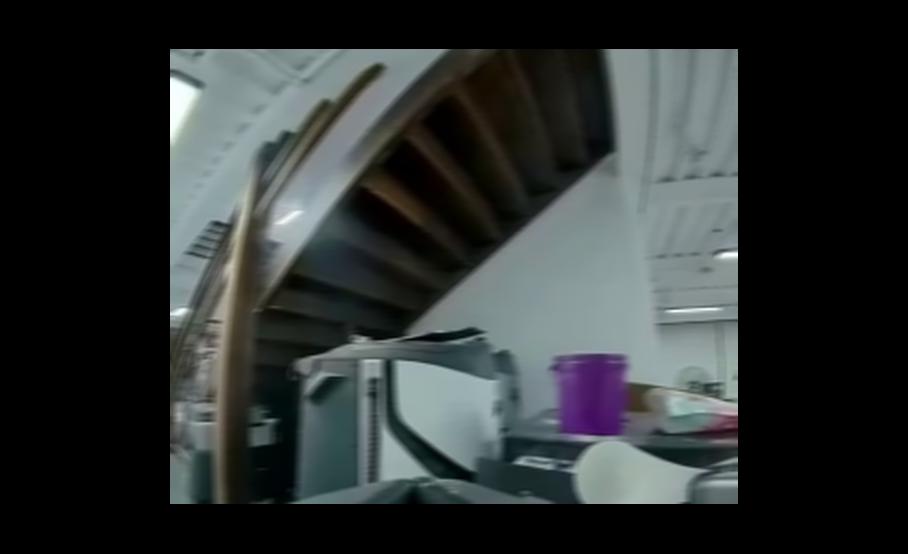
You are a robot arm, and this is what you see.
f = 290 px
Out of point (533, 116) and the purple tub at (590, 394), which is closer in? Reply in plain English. The purple tub at (590, 394), it seems.
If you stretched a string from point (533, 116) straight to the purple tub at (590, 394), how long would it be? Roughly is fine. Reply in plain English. They're about 5 ft apart.
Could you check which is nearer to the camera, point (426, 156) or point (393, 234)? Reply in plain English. point (426, 156)
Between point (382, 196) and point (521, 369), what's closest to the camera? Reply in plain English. Point (382, 196).
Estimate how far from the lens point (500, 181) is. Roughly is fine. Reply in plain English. Approximately 6 ft.
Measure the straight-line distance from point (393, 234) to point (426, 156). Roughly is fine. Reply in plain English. They're about 2 ft apart.
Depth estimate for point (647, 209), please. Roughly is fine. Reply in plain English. The camera is 8 ft from point (647, 209).
